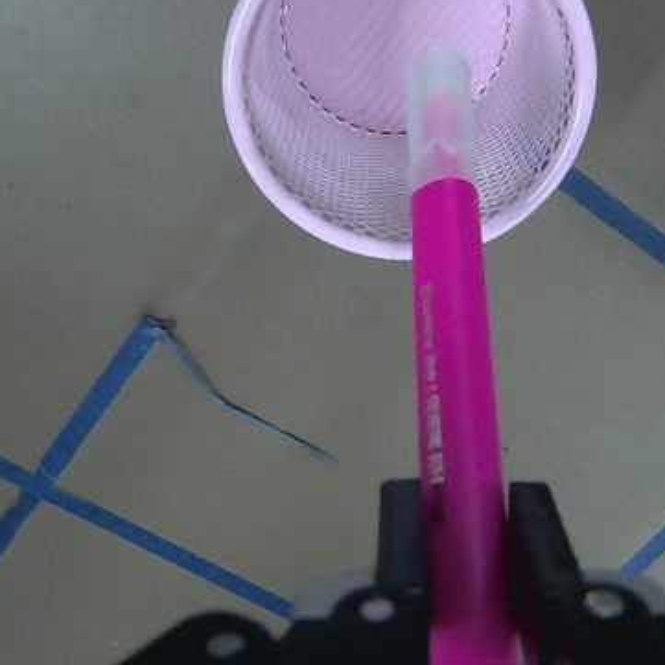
The straight-line distance between the gripper tips and the pink pen at pixel 474,632 is 2.3 cm.
